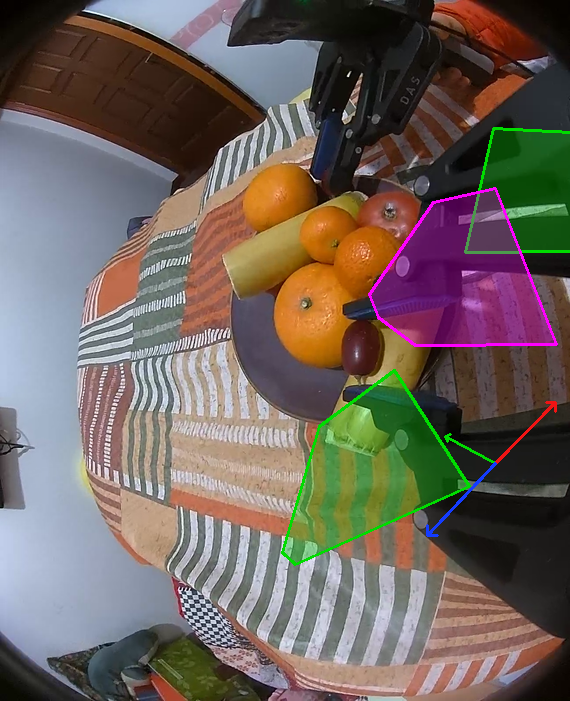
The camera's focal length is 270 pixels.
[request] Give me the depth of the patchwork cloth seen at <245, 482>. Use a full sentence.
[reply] The patchwork cloth seen at <245, 482> lies at roughly 23 cm from the camera.
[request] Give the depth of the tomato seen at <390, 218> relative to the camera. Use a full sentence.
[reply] The tomato seen at <390, 218> sits 13 cm from the camera.
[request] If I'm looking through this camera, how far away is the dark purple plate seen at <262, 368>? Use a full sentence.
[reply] From the lens, the dark purple plate seen at <262, 368> is about 22 cm away.
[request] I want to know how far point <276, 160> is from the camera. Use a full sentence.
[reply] In camera coordinates, point <276, 160> has a depth of 26 cm.
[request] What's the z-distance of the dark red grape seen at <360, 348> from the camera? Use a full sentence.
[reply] The dark red grape seen at <360, 348> lies at roughly 12 cm from the camera.
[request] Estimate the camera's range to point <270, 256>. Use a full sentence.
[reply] The camera sees point <270, 256> at a depth of 16 cm.
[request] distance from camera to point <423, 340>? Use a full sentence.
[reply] Point <423, 340> is at a depth of 12 cm.
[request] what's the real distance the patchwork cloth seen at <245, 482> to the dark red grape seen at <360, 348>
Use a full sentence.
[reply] The direct distance between the patchwork cloth seen at <245, 482> and the dark red grape seen at <360, 348> works out to 18 cm.
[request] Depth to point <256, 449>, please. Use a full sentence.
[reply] Point <256, 449> has a depth from the camera of 22 cm.
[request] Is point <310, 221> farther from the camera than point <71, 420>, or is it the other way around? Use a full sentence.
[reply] Out of point <310, 221> and point <71, 420>, the one further from the camera is point <71, 420>.
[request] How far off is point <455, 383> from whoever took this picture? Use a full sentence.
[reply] The z-distance from the camera to point <455, 383> is 14 cm.
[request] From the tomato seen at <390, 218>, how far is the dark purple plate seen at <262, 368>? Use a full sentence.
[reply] The real-world distance between the tomato seen at <390, 218> and the dark purple plate seen at <262, 368> is approximately 15 cm.
